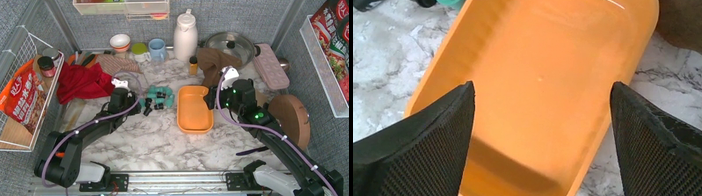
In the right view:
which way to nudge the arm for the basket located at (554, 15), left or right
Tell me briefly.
Looks like right.

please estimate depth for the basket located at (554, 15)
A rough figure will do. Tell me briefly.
Somewhere near 0.37 meters.

